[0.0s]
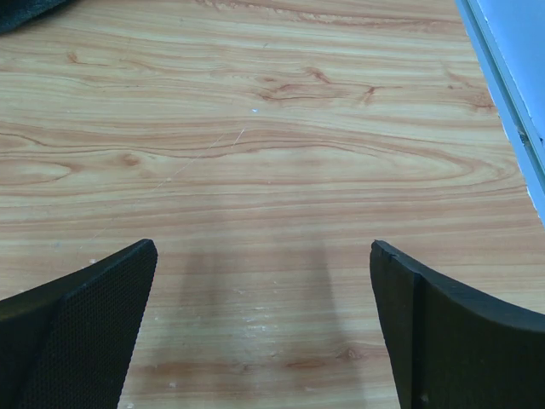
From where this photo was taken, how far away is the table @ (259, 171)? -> Around 8.6 in.
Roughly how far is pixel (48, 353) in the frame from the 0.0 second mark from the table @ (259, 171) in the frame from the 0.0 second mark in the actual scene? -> Around 6.0 in.
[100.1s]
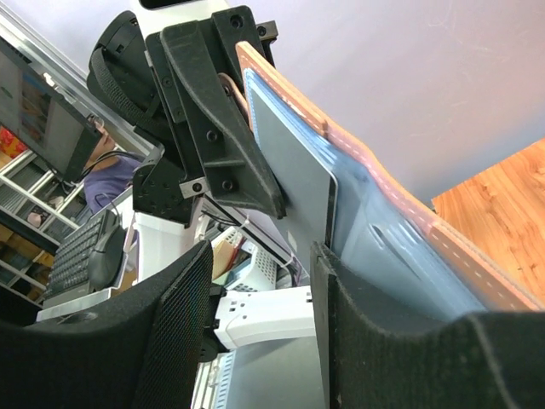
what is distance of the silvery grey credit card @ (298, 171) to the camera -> Around 5.3 in.
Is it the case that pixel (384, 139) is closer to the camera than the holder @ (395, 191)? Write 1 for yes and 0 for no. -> 0
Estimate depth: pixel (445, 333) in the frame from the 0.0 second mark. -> Around 3.3 in.
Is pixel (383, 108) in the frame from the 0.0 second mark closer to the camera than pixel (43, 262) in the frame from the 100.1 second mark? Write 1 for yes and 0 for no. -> 1
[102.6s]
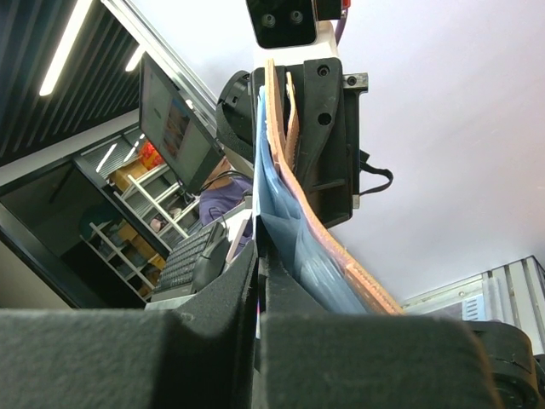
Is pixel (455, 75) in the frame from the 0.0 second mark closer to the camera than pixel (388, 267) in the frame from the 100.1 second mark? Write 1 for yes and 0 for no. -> 0
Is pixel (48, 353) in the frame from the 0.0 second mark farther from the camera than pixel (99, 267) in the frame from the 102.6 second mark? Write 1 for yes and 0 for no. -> 0
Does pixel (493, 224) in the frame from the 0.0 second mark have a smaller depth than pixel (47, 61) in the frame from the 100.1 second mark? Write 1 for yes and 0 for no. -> 1
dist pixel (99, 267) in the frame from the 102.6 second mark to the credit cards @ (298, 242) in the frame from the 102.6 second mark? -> Around 198.9 in.
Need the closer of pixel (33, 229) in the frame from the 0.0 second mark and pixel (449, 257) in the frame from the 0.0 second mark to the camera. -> Pixel (33, 229) in the frame from the 0.0 second mark.
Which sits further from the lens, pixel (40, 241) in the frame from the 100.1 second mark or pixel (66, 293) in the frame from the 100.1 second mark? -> Pixel (40, 241) in the frame from the 100.1 second mark.
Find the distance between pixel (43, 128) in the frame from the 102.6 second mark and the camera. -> Around 147.0 in.
